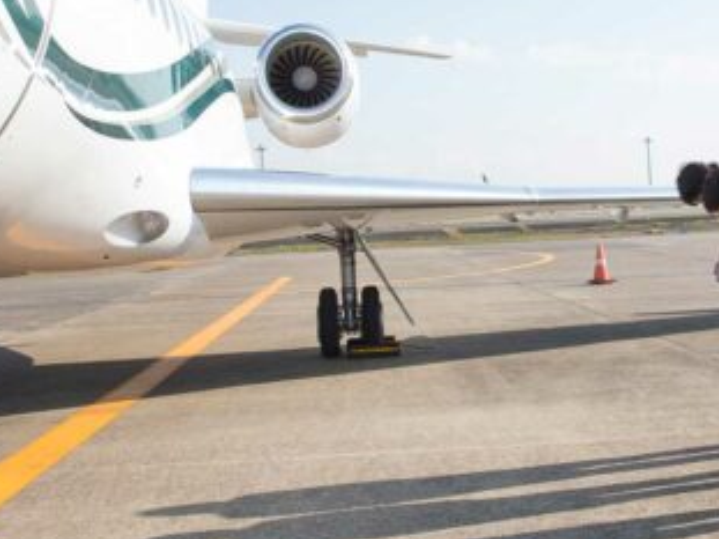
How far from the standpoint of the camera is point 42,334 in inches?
651

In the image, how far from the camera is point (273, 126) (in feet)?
40.4

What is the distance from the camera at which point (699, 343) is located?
1153cm

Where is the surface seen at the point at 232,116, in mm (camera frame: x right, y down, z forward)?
(-1284, -1563, 12692)

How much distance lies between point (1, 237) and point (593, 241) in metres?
39.6

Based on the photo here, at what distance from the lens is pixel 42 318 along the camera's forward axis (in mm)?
19385

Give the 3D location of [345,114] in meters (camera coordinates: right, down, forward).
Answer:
(-0.13, -1.55, 12.27)

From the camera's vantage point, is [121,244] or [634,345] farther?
[634,345]

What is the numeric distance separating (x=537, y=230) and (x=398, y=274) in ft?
116

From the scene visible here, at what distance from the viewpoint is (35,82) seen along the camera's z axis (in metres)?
6.91

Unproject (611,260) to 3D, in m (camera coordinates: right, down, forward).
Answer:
(6.18, -0.22, 29.59)

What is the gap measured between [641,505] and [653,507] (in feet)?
0.22

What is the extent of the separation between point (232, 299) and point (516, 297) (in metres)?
5.48

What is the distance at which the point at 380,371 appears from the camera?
10.9m

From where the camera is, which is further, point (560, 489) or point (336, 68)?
point (336, 68)

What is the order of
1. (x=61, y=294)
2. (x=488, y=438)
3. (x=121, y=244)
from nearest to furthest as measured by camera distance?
(x=488, y=438), (x=121, y=244), (x=61, y=294)

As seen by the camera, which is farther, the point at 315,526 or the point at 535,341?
the point at 535,341

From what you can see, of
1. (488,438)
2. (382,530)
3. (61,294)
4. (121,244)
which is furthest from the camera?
(61,294)

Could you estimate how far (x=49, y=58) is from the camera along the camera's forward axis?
23.4 ft

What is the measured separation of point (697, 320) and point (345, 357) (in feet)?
14.3

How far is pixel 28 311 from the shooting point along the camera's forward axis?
21.2m

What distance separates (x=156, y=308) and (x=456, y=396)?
11.9 m

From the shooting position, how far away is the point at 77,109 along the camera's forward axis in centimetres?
766
